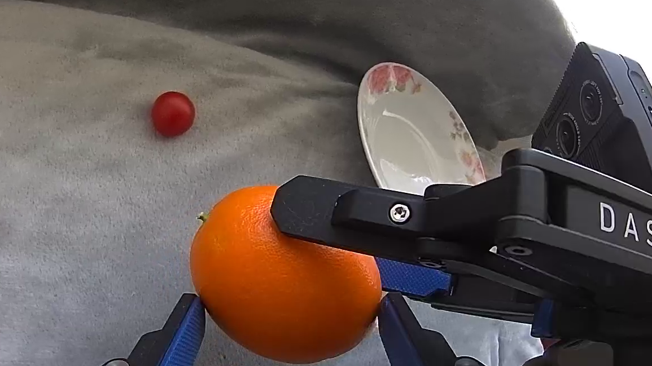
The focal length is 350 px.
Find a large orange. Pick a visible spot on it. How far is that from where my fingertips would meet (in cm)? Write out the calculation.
Where the fingertips would meet: at (292, 299), depth ≈ 13.1 cm
Large orange: at (294, 301), depth ≈ 10.0 cm
Forward = object depth - fingertip depth = 10.0 - 13.1 = -3.1 cm
Right of the fingertips ≈ 0.1 cm
Down from the fingertips ≈ -0.7 cm
Distance = √(forward² + right² + down²) = √((-3.1)² + 0.1² + (-0.7)²) = 3.2 cm
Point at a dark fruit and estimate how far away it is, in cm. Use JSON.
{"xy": [172, 110], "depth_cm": 17.4}
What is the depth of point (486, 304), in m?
0.133
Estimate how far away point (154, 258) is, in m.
0.165
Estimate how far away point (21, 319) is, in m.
0.119
